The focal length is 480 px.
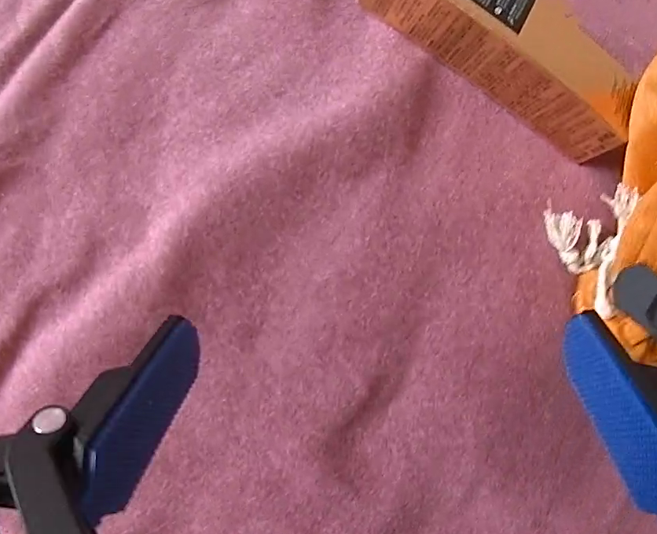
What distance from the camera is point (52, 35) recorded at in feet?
0.539

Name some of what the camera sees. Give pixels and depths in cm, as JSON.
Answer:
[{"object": "bedspread", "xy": [146, 14], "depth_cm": 17.3}, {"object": "long tan cardboard box", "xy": [500, 38], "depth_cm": 15.7}, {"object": "frayed white drawstring", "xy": [578, 238], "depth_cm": 18.6}]

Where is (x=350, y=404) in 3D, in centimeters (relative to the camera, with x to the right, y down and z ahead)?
(0.7, 5.1, 17.3)

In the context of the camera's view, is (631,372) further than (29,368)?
No

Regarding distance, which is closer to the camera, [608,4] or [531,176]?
[531,176]

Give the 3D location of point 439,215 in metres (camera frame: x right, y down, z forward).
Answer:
(0.043, -0.019, 0.184)

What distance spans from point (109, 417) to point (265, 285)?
0.313ft

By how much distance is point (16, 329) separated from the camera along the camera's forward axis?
0.506 ft

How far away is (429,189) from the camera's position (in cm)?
18.4

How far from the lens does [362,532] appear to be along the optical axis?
16.9cm

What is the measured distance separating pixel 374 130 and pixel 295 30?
0.055m

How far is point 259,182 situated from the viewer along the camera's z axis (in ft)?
0.570

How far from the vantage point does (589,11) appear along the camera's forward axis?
0.704 ft

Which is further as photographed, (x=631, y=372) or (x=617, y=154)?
(x=617, y=154)

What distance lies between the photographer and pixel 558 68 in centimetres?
15.8

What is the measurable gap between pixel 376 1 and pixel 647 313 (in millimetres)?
162

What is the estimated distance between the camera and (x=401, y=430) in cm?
17.5

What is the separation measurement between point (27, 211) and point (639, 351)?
0.780 feet
